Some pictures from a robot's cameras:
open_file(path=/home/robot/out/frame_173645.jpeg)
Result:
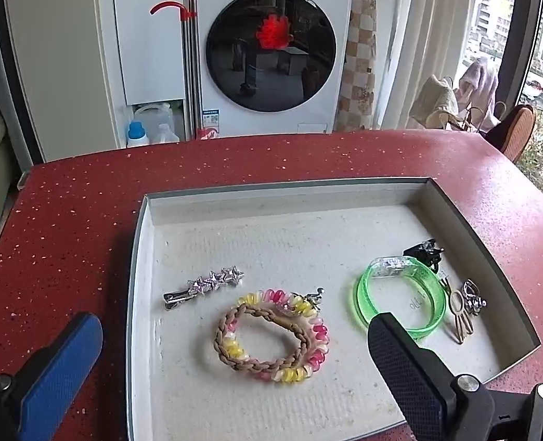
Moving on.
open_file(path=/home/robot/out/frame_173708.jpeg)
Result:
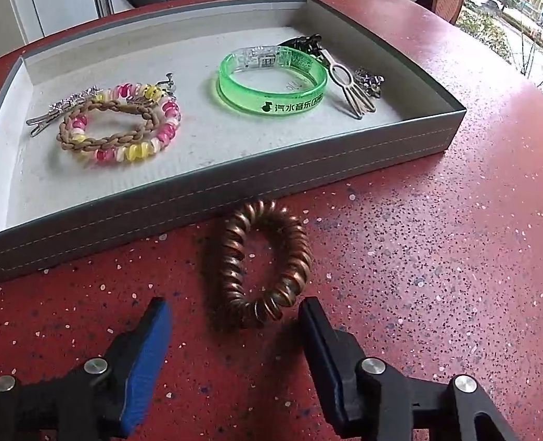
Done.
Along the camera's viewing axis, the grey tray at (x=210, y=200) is 13.8 cm out.
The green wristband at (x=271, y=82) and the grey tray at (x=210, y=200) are 12.3 cm apart.
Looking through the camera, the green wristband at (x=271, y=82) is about 21.7 cm away.
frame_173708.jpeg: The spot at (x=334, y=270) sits 14.3 cm from the camera.
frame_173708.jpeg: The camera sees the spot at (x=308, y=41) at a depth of 22.7 cm.
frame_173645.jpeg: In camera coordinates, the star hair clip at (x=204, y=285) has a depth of 23.0 cm.
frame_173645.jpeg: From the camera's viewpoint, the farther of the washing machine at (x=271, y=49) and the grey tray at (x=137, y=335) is the washing machine.
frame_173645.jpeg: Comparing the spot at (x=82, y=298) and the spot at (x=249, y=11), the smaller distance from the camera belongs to the spot at (x=82, y=298).
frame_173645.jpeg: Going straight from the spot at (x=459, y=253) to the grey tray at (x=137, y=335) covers 28.7 cm.
